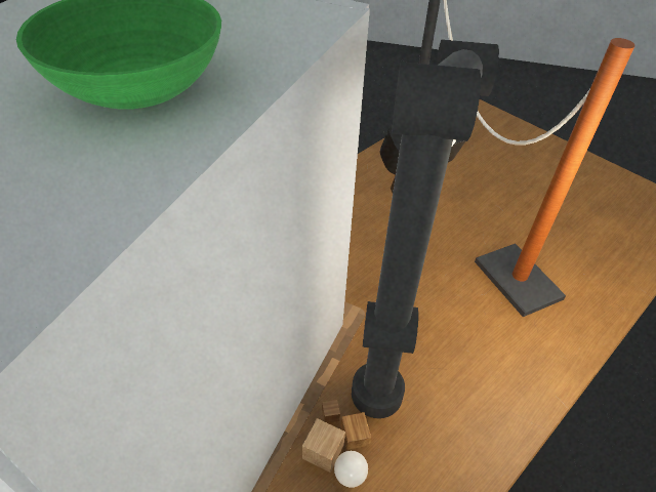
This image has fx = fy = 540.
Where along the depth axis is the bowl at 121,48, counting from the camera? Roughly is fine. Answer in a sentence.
Measured from the camera, the bowl at 121,48 is 398mm away.

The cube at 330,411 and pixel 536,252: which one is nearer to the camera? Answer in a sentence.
In the comparison between the cube at 330,411 and pixel 536,252, the closer to the camera is the cube at 330,411.

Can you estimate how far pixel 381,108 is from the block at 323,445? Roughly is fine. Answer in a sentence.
The vector from the block at 323,445 to pixel 381,108 has a length of 2095mm.

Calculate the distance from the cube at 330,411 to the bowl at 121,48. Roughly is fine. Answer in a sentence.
Taking depth into account, the cube at 330,411 and the bowl at 121,48 are 508mm apart.

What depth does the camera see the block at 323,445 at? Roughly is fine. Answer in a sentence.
The block at 323,445 is at a depth of 663mm.

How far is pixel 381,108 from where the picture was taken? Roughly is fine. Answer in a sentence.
From the viewpoint of this photo, pixel 381,108 is 2541mm away.

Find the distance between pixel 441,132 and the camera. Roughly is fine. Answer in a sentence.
From the viewpoint of this photo, pixel 441,132 is 409mm away.

